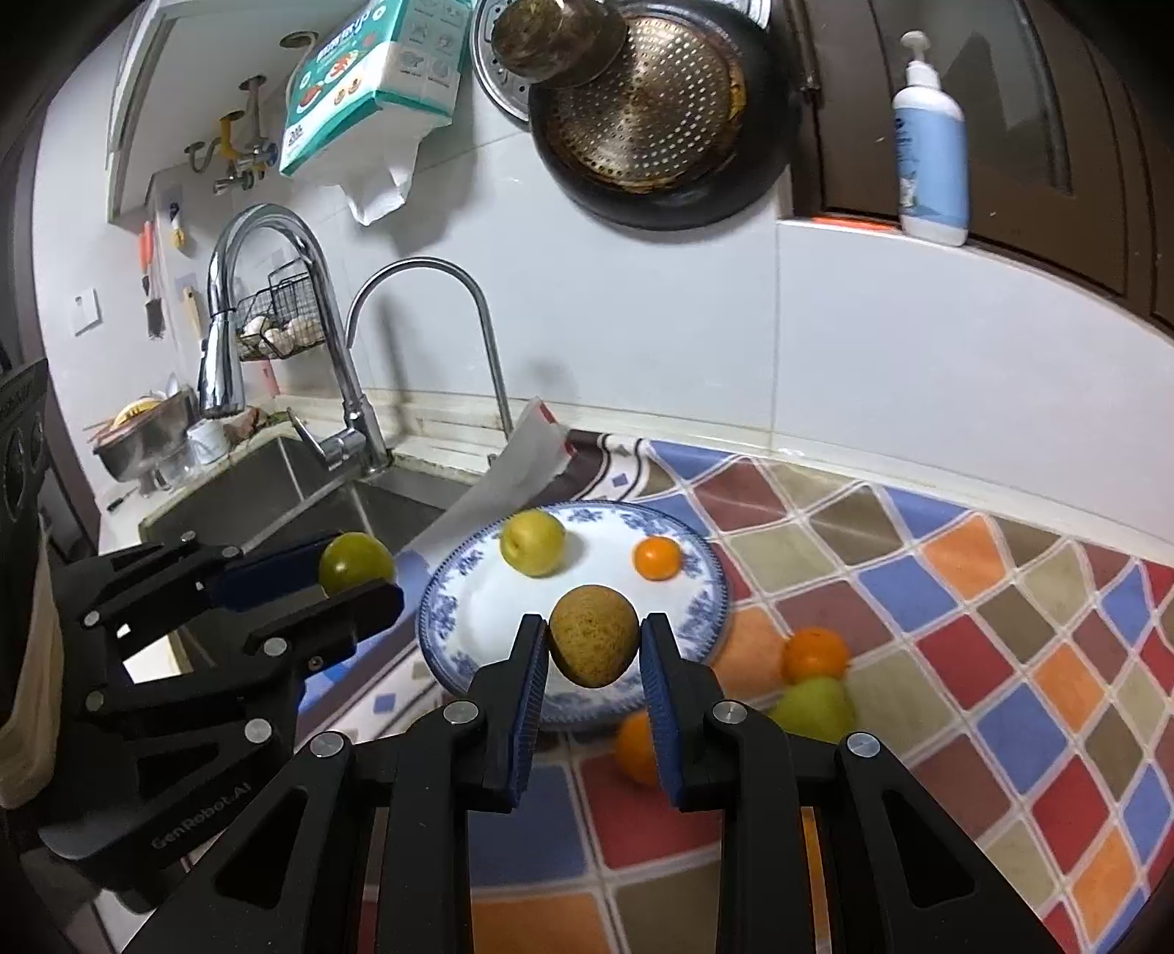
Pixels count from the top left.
Moving the green apple over to the brown fruit near x=593, y=635 requires a horizontal shift in the frame to the left.
Moving the green apple over to the yellow fruit near x=533, y=541 requires a horizontal shift in the frame to the left.
Against the brown fruit near x=593, y=635, in depth from the camera, the yellow fruit near x=533, y=541 is farther.
